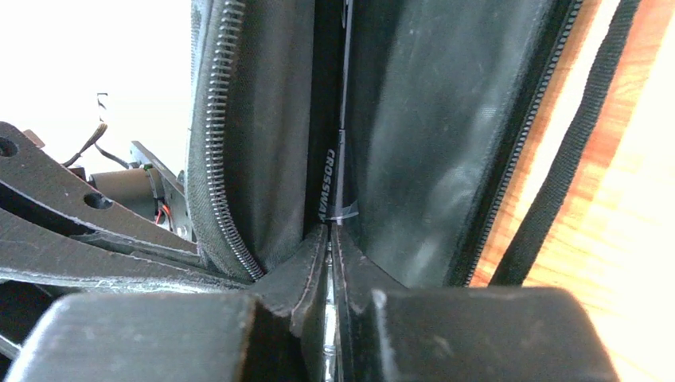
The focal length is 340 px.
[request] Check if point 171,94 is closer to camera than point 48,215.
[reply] No
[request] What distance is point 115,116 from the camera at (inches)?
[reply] 20.4 inches
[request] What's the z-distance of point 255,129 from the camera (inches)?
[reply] 3.7 inches
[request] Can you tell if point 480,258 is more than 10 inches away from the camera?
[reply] No
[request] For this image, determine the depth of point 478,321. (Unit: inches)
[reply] 1.3 inches
